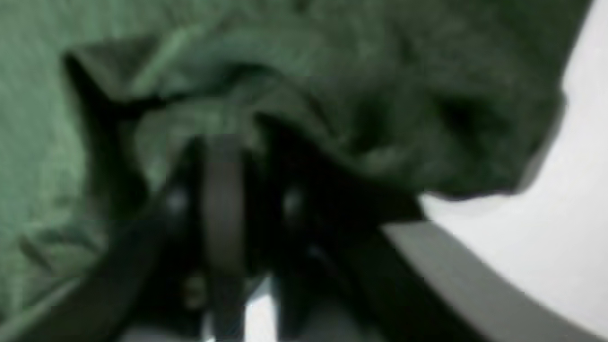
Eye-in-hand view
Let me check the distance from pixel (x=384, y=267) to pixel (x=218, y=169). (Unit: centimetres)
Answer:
3.6cm
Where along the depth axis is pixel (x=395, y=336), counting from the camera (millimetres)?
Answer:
62mm
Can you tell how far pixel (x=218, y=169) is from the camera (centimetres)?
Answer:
9.3cm
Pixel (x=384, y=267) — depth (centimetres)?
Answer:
7.7cm
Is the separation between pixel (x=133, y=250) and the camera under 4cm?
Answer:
no
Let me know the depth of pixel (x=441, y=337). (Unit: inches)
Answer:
2.5in
